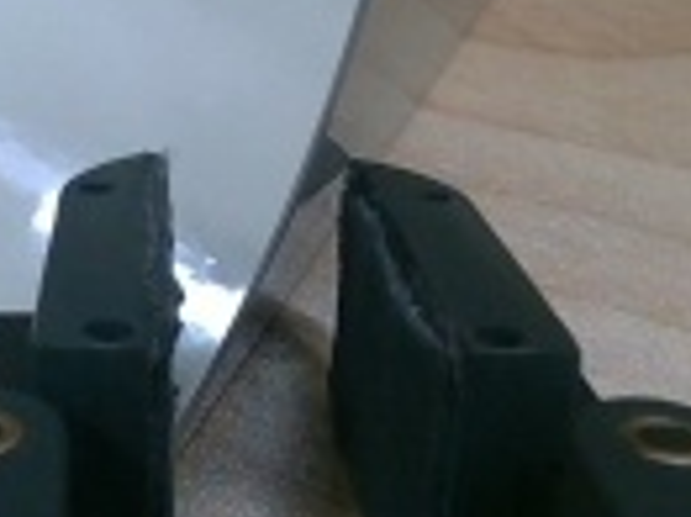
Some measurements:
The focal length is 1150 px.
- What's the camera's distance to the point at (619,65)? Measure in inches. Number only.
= 5.4
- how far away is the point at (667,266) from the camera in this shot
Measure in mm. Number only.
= 125
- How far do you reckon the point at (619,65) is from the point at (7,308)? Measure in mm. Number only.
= 75
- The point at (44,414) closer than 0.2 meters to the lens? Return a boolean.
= true
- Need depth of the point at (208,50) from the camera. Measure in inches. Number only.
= 5.2
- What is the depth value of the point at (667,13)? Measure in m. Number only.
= 0.142
